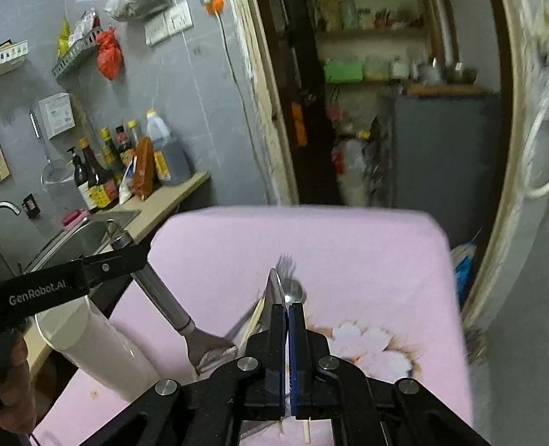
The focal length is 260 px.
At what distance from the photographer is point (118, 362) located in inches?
7.69

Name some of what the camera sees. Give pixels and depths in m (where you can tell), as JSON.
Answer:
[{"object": "fork", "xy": [286, 263], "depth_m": 0.371}, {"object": "steel spoon", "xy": [294, 291]}]

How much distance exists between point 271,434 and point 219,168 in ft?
2.413

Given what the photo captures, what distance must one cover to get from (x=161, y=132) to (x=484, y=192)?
126.2 centimetres

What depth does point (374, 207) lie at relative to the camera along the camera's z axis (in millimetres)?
1680

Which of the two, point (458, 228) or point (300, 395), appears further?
point (458, 228)

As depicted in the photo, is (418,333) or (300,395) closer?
(300,395)

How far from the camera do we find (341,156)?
4.985ft

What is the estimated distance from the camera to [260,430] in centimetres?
18.1

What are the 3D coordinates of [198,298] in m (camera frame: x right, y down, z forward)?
(-0.108, 0.105, 0.344)

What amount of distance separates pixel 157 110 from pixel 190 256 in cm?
59.1

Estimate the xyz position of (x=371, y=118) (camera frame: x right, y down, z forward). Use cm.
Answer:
(68.9, -76.6, 169.4)

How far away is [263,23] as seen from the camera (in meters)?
0.556

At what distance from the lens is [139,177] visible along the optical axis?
0.723 metres

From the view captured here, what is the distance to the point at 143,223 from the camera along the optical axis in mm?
600

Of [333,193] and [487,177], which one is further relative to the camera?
[333,193]

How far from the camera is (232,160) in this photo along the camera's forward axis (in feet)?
2.505

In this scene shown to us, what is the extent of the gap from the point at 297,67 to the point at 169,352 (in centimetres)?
144.1
